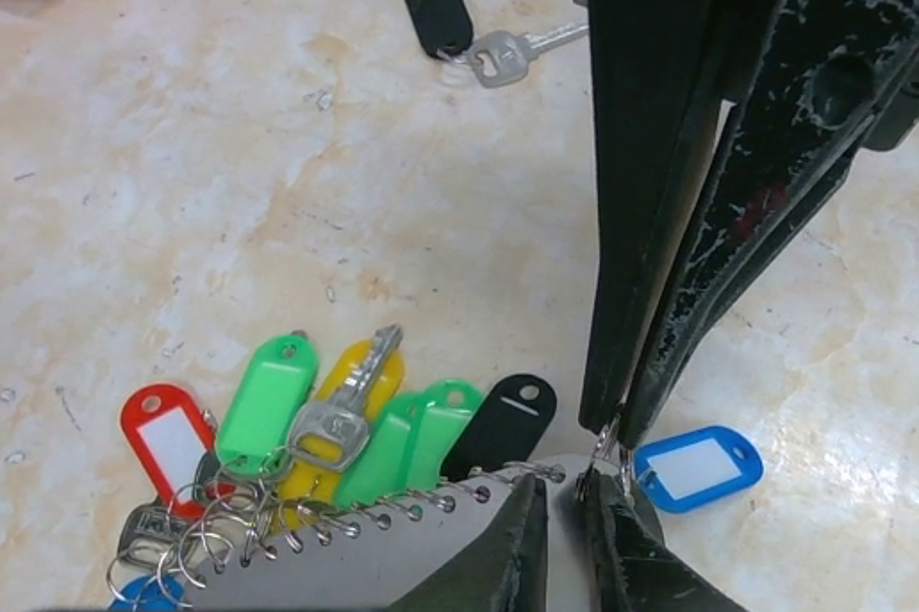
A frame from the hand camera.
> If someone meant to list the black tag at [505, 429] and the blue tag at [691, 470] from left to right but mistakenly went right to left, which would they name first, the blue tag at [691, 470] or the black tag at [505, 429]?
the blue tag
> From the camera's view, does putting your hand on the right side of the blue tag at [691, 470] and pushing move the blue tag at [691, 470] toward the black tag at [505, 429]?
yes
